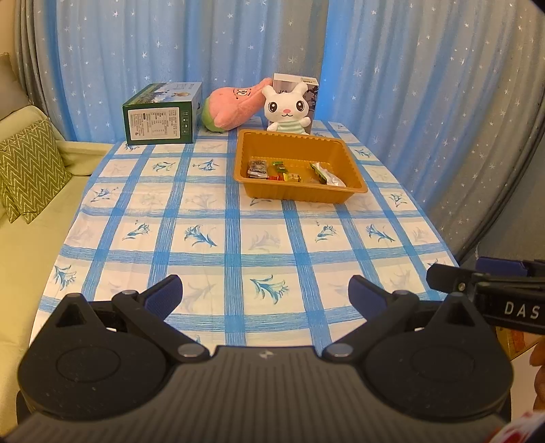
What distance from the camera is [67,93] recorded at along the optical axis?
0.920 metres

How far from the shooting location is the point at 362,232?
487 mm

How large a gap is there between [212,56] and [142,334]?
39.41 inches

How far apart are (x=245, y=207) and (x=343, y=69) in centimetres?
70.4

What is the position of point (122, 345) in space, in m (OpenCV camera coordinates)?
(-0.039, 0.036, 0.055)

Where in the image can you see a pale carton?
(312, 102)

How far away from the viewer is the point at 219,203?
0.508 meters

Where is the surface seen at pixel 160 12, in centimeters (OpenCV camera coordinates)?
(-39.9, -77.0, 67.2)

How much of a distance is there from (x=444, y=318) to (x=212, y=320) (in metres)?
0.313

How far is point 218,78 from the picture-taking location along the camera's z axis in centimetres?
88.2

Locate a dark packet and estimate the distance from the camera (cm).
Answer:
(257, 168), 55.2 cm

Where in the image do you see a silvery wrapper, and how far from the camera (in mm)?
[329, 177], 562 mm

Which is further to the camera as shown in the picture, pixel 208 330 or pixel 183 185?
pixel 183 185

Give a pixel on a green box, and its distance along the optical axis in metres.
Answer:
(160,118), 0.614 metres

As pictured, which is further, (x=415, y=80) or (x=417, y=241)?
(x=415, y=80)

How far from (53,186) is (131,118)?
73.2 centimetres

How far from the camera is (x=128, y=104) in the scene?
572 millimetres

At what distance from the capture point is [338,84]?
862 millimetres

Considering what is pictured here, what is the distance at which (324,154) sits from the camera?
0.642 meters

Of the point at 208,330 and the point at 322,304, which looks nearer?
the point at 208,330

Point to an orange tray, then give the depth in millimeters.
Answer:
(347, 153), 587 millimeters

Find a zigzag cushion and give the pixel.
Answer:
(31, 170)

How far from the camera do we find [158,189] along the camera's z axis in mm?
517
